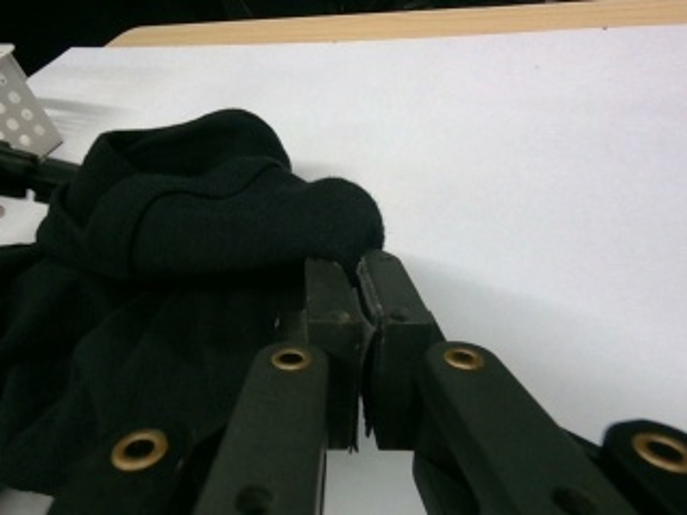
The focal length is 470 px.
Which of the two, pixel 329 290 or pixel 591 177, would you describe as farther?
pixel 591 177

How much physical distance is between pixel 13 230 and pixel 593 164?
14.62 inches

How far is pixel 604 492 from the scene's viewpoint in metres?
0.05

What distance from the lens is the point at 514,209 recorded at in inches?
9.07

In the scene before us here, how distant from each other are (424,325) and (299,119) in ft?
0.92

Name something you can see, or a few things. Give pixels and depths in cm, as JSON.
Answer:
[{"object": "garment", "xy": [177, 234], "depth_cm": 12.8}]

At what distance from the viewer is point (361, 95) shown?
0.33 metres

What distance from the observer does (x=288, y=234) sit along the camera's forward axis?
0.12 m

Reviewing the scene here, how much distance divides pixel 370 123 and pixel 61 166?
0.603ft

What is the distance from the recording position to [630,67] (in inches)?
11.08

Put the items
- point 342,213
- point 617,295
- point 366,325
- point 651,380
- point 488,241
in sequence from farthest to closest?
1. point 488,241
2. point 617,295
3. point 651,380
4. point 342,213
5. point 366,325

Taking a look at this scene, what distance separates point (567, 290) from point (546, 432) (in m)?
0.15

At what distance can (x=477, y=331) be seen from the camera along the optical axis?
191mm

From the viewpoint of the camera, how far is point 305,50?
1.322ft

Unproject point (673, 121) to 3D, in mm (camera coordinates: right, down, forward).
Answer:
(164, -68, 245)

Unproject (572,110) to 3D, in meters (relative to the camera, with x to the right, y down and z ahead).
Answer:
(0.127, -0.082, 0.269)

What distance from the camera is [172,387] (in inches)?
4.75

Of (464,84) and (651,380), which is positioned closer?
(651,380)
